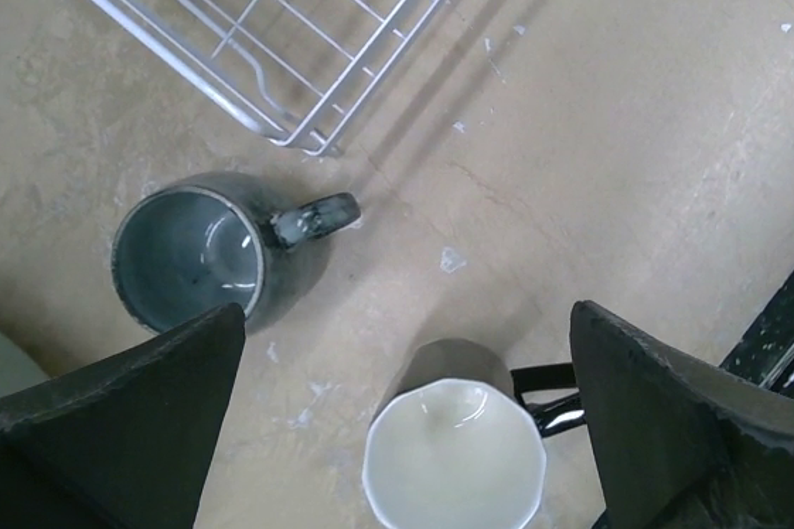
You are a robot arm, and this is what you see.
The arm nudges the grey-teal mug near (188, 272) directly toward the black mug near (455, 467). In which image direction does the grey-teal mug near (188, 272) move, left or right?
right

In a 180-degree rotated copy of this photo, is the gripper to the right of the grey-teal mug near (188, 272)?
no

